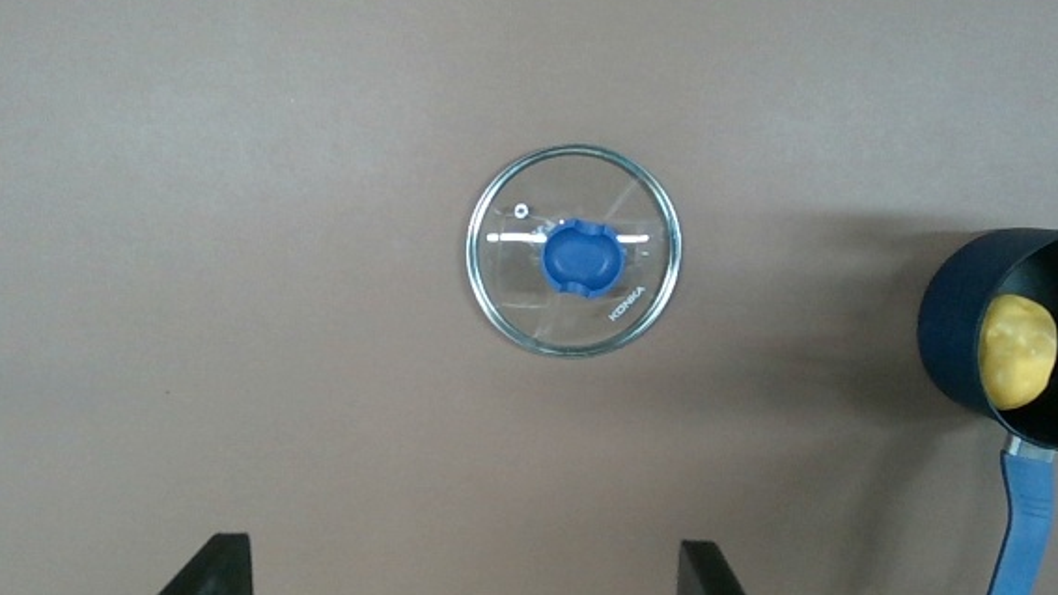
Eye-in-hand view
the potato at (x=1019, y=349) → the pot at (x=948, y=329) length = 2.0 in
the potato size along longest axis = 3.5 in
the blue knob depth estimate = 20.9 in
the blue knob width estimate = 2.4 in
